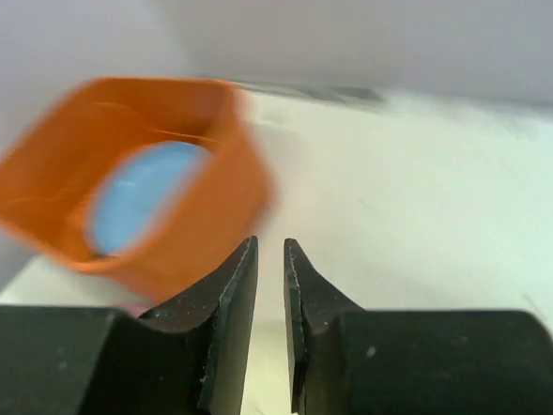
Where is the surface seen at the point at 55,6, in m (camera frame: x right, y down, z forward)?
(-0.358, -0.327, 0.599)

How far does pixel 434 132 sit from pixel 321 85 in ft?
0.788

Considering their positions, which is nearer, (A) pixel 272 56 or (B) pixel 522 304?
(B) pixel 522 304

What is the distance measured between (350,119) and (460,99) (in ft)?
0.552

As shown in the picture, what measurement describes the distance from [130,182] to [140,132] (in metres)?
0.156

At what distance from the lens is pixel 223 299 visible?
0.088 m

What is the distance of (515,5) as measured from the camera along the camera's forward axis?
1.271 feet

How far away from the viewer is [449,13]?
43.7 centimetres

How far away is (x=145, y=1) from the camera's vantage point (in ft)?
2.300

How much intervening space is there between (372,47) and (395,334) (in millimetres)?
585

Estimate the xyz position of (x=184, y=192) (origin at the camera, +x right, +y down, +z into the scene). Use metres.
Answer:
(-0.088, -0.015, 0.353)

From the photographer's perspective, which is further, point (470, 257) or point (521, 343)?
point (470, 257)

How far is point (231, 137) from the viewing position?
0.384 metres

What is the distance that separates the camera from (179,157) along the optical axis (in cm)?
55.1

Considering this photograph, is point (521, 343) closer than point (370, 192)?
Yes

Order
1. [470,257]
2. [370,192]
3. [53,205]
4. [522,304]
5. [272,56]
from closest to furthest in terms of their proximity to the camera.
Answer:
[522,304] < [470,257] < [370,192] < [53,205] < [272,56]

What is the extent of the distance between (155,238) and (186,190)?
0.053 m

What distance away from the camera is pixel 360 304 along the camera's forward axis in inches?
16.27

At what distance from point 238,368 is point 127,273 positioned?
0.272 metres

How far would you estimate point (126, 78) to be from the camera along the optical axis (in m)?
0.592

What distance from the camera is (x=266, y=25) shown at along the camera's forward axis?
2.112 feet

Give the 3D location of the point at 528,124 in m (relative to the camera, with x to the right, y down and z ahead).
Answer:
(0.340, -0.112, 0.482)

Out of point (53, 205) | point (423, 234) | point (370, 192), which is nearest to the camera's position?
point (423, 234)
